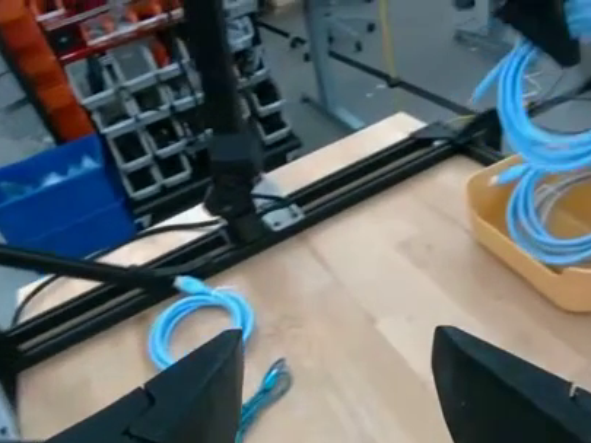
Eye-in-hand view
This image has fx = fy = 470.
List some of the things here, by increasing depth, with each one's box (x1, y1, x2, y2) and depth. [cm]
gray plastic bin: [64, 61, 115, 109], 197.4 cm
gray plastic bin: [105, 42, 158, 92], 202.9 cm
gray plastic bin: [89, 92, 136, 136], 208.6 cm
orange storage bin: [16, 48, 60, 77], 221.3 cm
blue plastic bin: [22, 203, 139, 258], 222.0 cm
gray plastic bin: [121, 163, 162, 201], 226.2 cm
orange storage bin: [38, 83, 76, 109], 230.7 cm
orange storage bin: [50, 103, 95, 140], 239.2 cm

